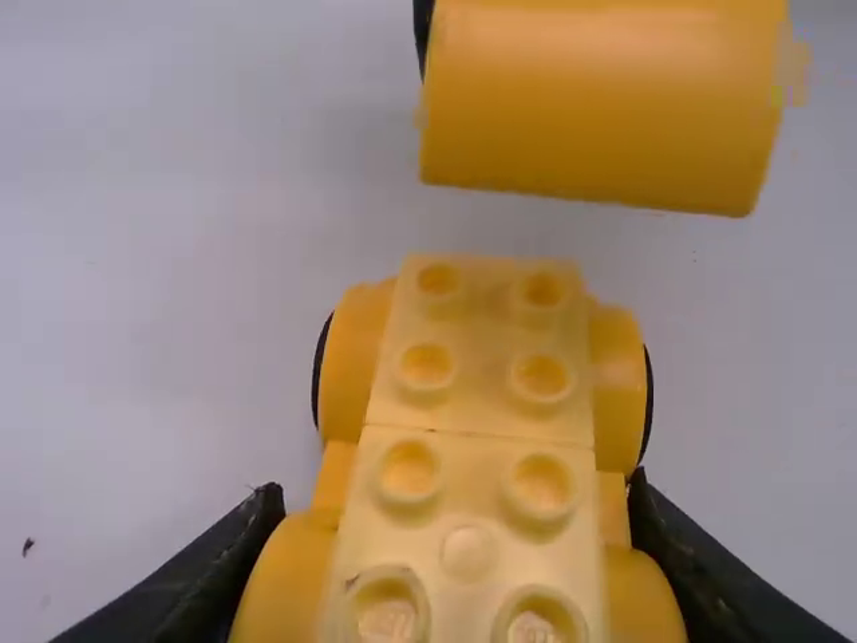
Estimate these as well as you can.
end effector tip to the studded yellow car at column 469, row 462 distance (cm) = 3.3
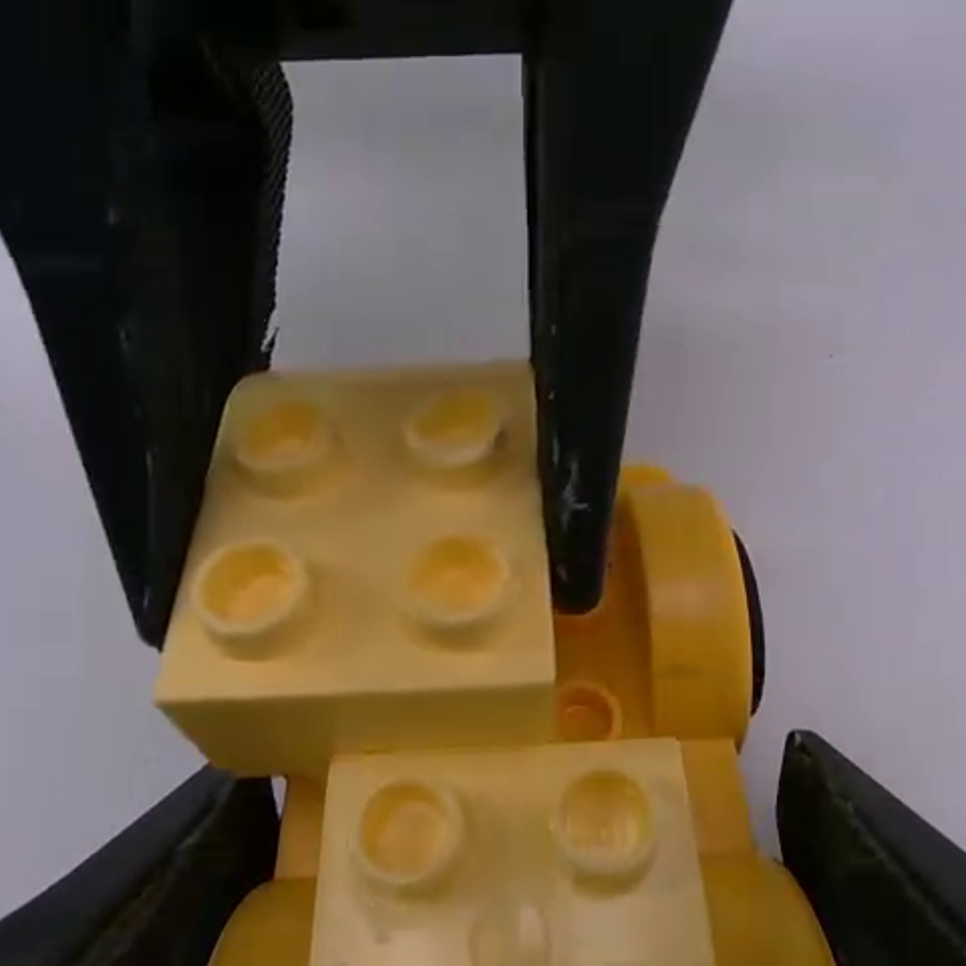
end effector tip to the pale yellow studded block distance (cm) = 3.1
